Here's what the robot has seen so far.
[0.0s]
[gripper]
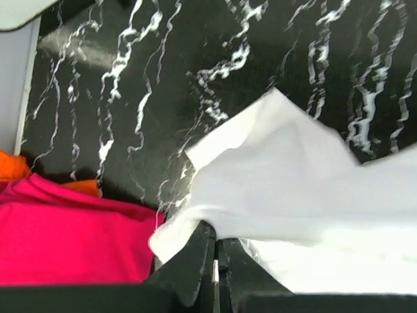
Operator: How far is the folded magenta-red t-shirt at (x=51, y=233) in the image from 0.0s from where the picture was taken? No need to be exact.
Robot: approx. 15 in
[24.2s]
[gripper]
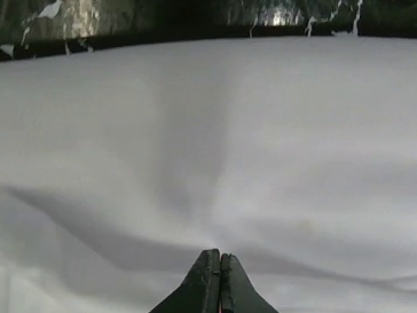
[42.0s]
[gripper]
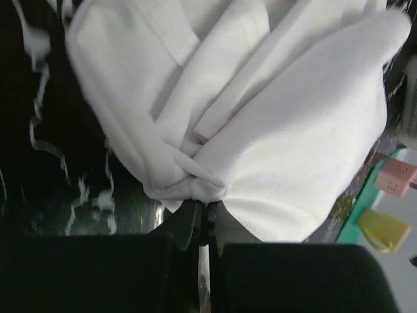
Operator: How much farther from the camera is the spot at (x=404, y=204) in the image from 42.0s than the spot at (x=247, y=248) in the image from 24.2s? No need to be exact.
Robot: 21 in
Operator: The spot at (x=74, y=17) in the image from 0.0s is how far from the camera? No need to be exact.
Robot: approx. 17 in
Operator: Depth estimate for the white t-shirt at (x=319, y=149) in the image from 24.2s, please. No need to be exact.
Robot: approx. 6 in
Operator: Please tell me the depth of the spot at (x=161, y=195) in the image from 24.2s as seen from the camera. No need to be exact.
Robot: approx. 6 in
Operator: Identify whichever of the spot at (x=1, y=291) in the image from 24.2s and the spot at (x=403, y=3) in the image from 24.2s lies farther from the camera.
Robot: the spot at (x=1, y=291) in the image from 24.2s
